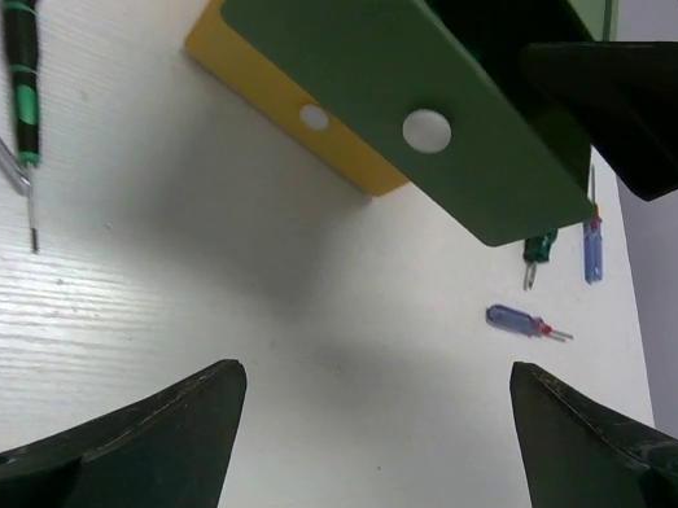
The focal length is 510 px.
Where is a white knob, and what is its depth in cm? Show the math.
Location: (427, 130)
Edges: (403, 131), (451, 131)
Span in the image = 451 - 403 = 48 px
Physical span ≈ 2.2 cm
Distance from the camera = focal length * physical span / span in the image = 510 * 2.2 / 48 = 23.4 cm
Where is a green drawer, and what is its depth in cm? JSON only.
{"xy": [379, 61], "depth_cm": 20.5}
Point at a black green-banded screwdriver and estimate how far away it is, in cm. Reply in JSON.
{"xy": [27, 57], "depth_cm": 27.5}
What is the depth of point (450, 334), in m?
0.489
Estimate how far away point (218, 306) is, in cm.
33.6
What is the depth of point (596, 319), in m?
0.704
